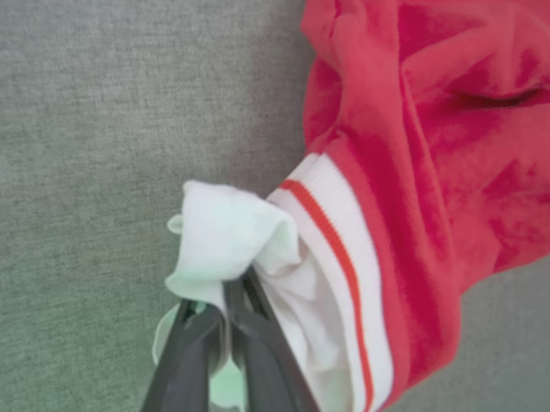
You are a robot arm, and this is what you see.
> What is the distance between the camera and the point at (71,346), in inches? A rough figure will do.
Somewhere near 4 inches.
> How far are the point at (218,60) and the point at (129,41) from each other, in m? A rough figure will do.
I get 0.03 meters.
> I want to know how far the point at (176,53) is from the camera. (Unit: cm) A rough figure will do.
Estimated at 12 centimeters.
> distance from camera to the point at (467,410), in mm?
Roughly 185 millimeters.
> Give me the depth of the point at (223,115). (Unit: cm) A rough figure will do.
Maybe 14 centimeters.
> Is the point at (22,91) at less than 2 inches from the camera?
nope
